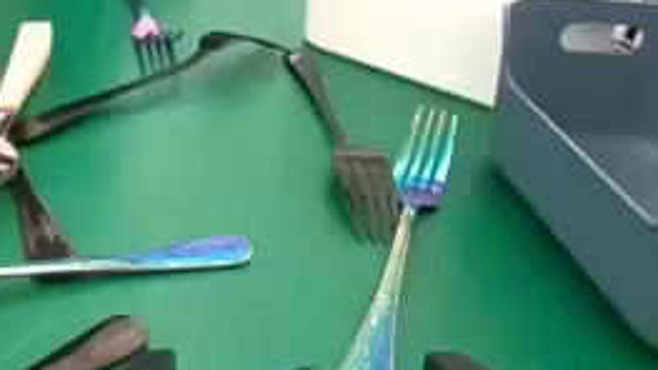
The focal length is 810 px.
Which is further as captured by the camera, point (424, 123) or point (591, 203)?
point (424, 123)

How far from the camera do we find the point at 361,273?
0.324 metres

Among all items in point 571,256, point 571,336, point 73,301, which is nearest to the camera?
point 73,301

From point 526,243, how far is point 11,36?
0.316 metres

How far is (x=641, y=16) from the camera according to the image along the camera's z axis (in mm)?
448

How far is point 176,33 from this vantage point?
0.515m

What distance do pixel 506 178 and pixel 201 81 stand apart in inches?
6.82

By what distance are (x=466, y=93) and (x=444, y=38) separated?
3.5 cm

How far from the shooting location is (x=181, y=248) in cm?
31.3

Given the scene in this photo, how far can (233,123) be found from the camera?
41.7 cm

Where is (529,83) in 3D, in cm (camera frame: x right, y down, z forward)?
(10.1, -5.1, 43.9)

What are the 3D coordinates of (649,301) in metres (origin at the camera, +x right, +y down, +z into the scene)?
(0.117, 0.044, 0.315)

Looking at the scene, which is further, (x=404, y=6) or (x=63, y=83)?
(x=404, y=6)

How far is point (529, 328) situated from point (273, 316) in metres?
0.098

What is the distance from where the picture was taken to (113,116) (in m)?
0.403

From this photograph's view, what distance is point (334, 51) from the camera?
1.737 feet

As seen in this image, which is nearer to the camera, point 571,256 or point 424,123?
point 571,256

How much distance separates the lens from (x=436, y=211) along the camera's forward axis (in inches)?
14.92

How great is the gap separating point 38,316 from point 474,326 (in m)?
0.159

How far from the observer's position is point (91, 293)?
0.281 m

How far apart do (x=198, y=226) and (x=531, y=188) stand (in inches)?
6.16

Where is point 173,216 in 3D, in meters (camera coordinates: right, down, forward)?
(-0.065, 0.013, 0.334)

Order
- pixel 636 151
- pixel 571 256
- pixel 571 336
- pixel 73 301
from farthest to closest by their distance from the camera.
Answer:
1. pixel 636 151
2. pixel 571 256
3. pixel 571 336
4. pixel 73 301
